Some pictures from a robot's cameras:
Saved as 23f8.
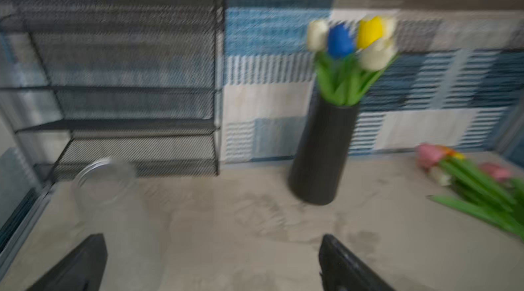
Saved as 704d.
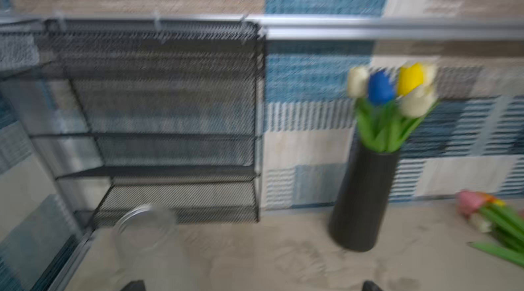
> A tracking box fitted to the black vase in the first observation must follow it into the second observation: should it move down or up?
down
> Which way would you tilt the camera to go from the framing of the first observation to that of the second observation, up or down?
up
